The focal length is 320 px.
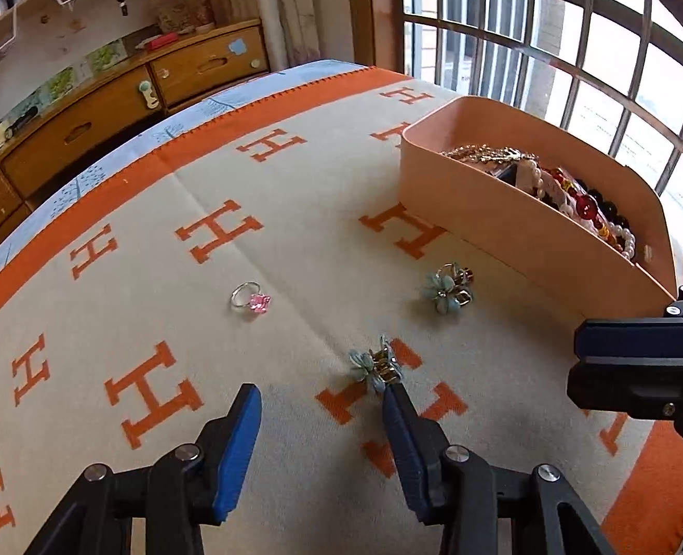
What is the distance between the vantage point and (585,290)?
0.13 meters

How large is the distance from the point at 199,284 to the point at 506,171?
19.4 centimetres

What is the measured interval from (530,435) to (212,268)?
7.22 inches

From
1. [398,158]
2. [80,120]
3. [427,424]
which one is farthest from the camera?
[80,120]

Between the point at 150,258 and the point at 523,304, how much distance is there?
22.5 centimetres

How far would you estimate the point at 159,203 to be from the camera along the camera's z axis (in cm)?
21.9

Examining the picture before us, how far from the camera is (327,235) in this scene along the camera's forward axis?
182 millimetres

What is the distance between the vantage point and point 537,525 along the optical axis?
0.05m

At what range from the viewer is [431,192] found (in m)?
0.17

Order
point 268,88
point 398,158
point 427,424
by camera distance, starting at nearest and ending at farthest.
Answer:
point 427,424
point 398,158
point 268,88

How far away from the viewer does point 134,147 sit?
31.0 centimetres

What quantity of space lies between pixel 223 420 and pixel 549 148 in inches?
10.91

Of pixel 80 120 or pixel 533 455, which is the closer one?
pixel 533 455

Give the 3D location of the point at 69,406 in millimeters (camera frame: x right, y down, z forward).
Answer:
(-154, 69, 120)

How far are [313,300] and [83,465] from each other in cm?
15.3

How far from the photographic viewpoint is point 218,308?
156 mm

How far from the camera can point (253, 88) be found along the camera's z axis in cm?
37.5

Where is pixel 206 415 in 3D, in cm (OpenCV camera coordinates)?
(-5.9, 6.0, 12.1)

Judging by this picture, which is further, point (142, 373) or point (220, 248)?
point (220, 248)

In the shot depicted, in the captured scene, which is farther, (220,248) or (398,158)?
(398,158)

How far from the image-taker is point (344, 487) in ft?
0.34

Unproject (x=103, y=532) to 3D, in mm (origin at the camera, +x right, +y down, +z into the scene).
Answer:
(-52, 54, 37)

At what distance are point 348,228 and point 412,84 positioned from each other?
0.917 feet
